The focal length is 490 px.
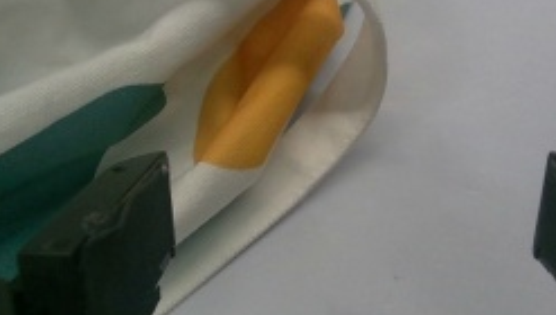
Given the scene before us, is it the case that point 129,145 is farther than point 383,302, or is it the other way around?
point 129,145

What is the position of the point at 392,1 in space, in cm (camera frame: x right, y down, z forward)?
(5.5, -7.5, 23.0)

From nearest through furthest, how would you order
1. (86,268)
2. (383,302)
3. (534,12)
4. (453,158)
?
(86,268), (383,302), (453,158), (534,12)

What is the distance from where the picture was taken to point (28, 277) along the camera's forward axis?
66 mm

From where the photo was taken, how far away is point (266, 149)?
0.165 metres

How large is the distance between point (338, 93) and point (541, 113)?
3.30 inches

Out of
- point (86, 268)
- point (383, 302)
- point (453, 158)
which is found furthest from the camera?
point (453, 158)

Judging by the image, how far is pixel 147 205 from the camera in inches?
3.38

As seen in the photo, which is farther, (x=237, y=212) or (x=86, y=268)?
(x=237, y=212)

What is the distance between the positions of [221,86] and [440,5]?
115 millimetres

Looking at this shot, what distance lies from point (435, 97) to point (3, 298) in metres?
0.174

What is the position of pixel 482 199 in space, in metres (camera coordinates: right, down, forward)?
(0.076, 0.015, 0.176)

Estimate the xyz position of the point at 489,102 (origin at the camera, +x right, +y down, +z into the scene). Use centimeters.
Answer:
(8.7, -2.3, 19.6)

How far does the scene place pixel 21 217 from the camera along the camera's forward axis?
7.12 inches

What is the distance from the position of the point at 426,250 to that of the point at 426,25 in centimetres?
10.7

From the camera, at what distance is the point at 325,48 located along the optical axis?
177mm

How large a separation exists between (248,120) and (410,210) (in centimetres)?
6.8

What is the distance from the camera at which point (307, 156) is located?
7.13 inches

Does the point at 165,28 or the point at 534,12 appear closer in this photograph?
the point at 165,28

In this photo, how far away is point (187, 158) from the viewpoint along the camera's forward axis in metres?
0.189

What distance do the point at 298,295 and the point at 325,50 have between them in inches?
3.45

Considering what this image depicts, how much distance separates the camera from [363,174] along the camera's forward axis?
0.187m

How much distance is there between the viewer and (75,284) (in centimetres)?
6.6
